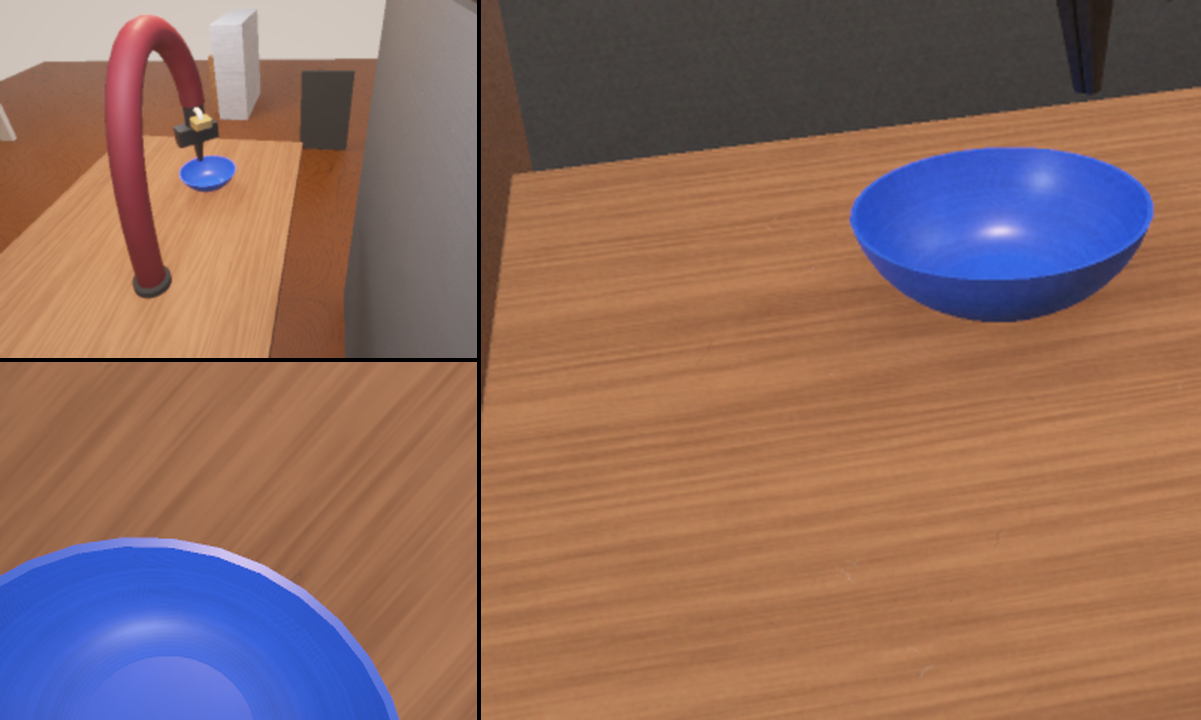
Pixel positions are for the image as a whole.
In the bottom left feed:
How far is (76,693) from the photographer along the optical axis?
0.861 feet

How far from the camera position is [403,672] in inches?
10.29

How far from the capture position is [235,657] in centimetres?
25.8

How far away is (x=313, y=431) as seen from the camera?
254mm

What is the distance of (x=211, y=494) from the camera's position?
0.847 feet

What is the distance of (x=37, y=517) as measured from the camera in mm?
262

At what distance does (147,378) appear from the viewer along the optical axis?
25.5 centimetres
